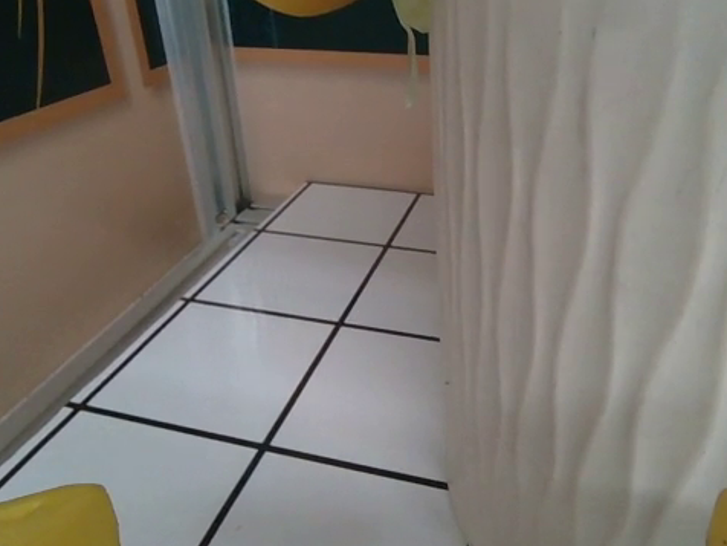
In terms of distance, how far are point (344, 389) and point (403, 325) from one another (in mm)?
63

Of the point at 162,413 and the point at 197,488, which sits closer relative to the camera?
the point at 197,488

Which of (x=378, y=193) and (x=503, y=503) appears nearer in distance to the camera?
(x=503, y=503)

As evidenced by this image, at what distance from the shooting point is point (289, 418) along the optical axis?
0.29 metres

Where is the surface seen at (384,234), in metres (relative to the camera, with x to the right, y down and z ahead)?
(0.016, -0.028, 0.452)

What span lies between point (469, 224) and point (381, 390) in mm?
174

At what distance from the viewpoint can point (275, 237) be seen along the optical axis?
455 millimetres

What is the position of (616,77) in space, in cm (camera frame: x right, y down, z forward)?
(4.0, -3.1, 9.4)

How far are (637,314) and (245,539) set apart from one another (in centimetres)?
18.2

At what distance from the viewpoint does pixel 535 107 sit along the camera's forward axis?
109 millimetres

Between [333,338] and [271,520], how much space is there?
0.12 metres

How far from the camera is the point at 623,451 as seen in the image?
0.13 metres

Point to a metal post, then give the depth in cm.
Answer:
(200, 80), 49.0 cm

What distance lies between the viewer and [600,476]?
0.13m

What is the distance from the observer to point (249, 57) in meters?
0.50

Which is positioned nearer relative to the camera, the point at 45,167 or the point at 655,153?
the point at 655,153

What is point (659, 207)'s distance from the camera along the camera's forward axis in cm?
9.8

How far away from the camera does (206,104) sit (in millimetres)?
498
